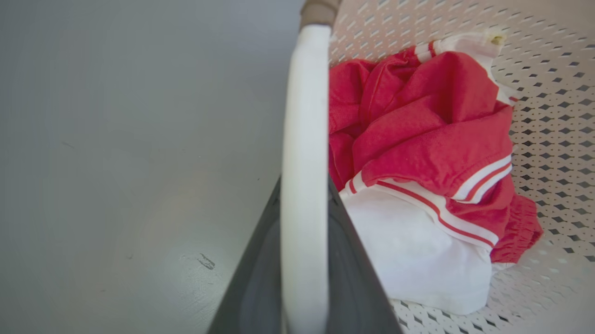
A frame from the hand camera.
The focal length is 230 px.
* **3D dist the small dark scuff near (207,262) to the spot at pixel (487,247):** 28 centimeters
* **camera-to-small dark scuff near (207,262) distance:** 28 centimeters
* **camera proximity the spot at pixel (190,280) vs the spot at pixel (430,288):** The spot at pixel (430,288)
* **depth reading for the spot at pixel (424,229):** 16 centimeters
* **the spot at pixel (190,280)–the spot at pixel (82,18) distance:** 32 centimeters
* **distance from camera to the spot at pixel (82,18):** 22 centimeters
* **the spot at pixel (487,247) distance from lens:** 16 centimeters
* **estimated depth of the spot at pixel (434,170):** 14 centimeters
